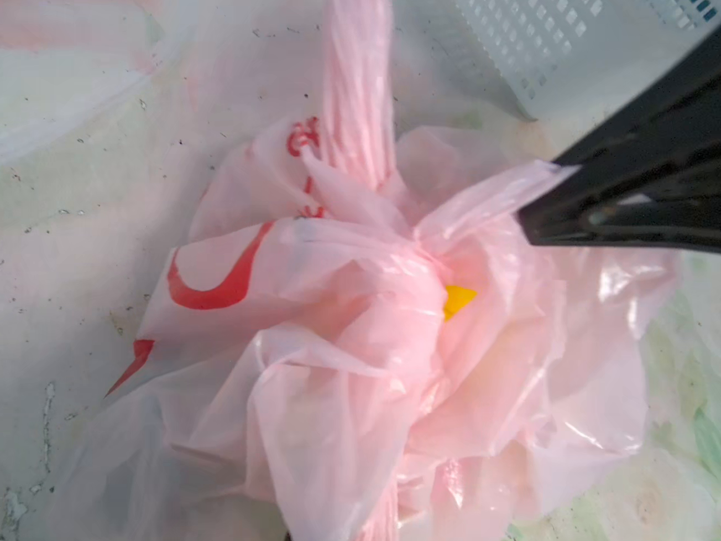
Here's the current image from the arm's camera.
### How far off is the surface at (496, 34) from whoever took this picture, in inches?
13.8 inches

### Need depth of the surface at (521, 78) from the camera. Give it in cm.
34.3 centimetres

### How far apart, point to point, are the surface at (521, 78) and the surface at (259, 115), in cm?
22.0 centimetres

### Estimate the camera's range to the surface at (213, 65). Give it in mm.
272 millimetres

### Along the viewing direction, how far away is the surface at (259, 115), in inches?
10.6 inches

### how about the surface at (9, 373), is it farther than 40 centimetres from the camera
No

